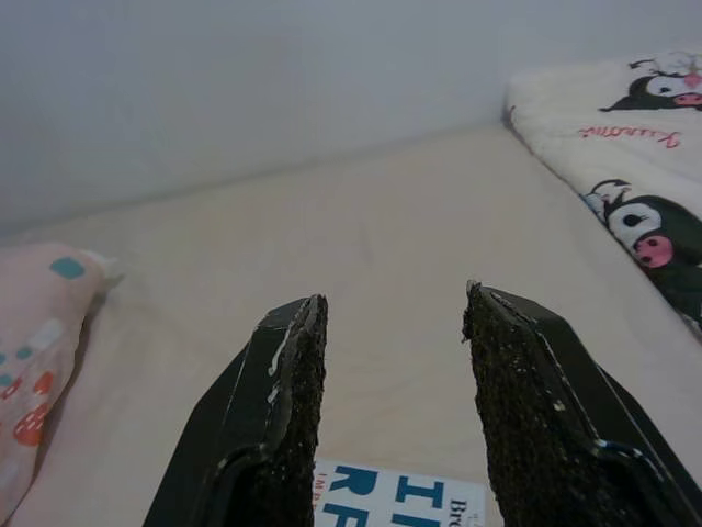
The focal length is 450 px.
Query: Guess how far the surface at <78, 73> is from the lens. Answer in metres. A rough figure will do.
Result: About 0.81 metres from the camera.
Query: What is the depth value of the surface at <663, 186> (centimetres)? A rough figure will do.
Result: I'd say 59 centimetres.
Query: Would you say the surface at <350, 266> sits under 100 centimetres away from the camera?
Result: yep
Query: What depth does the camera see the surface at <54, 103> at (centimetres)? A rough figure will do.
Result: 82 centimetres or so.
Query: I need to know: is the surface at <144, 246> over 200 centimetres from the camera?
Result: nope
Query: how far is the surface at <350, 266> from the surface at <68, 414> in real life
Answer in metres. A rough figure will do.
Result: The distance is about 0.40 metres.
